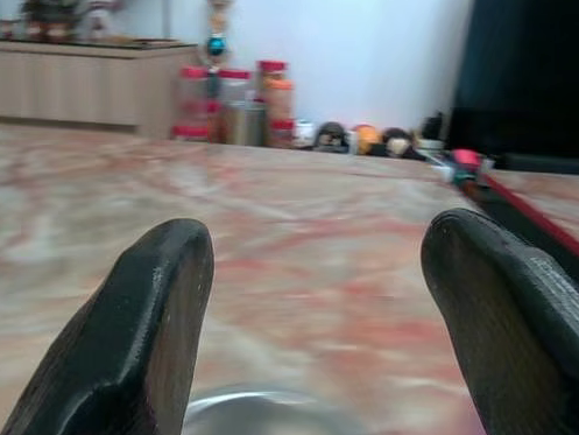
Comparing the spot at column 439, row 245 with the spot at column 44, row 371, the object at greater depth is the spot at column 439, row 245.
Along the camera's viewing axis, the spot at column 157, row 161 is 82.0 cm out.
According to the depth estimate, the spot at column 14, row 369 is 30.7 cm from the camera.
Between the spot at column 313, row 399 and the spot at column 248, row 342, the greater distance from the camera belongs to the spot at column 248, row 342.
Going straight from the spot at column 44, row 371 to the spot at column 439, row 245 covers 7.5 cm.
